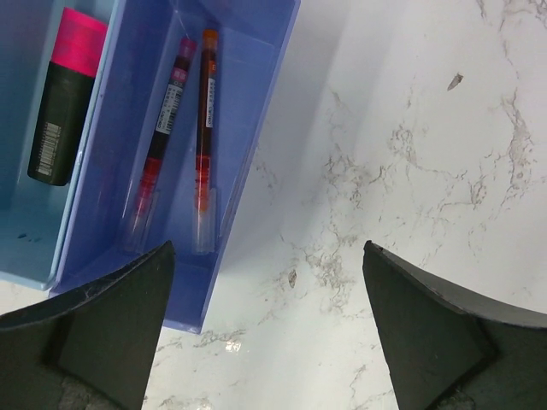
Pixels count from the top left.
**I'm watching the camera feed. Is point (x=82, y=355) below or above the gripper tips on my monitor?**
Below.

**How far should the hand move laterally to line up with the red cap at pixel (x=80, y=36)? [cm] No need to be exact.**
Left 11 cm.

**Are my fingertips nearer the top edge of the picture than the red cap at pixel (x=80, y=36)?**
No.

